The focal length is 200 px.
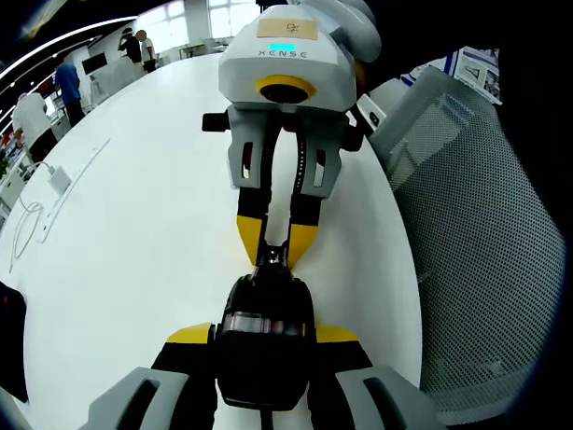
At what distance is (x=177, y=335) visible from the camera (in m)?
0.072

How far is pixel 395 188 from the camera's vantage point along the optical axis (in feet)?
0.929

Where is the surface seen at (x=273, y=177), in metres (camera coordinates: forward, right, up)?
(0.244, -0.015, 0.046)

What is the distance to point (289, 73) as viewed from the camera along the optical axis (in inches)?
2.73

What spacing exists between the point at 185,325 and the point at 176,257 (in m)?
0.067

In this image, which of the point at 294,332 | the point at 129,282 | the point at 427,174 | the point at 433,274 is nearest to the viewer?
the point at 294,332

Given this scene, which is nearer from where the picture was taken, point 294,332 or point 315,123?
point 294,332

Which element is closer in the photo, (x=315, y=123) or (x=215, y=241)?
(x=315, y=123)

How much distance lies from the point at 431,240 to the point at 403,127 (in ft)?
0.664

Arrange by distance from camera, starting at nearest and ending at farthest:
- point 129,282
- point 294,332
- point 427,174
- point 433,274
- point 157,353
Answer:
point 294,332, point 157,353, point 129,282, point 433,274, point 427,174

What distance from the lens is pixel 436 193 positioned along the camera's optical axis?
20.7 centimetres

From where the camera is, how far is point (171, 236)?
18.5cm

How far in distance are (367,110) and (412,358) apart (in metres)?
0.754

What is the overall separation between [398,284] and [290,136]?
0.260m

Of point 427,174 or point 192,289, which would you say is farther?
point 427,174

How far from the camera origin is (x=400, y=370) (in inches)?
4.69

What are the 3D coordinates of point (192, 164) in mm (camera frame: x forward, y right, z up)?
(253, -131, 73)

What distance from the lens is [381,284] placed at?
17.2 centimetres

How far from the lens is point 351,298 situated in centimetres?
16.3

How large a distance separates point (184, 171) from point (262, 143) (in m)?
0.163

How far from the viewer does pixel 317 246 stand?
0.192 meters

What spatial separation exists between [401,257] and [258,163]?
17.8 centimetres

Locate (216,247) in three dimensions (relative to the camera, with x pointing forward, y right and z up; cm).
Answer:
(18.2, -6.7, -3.1)
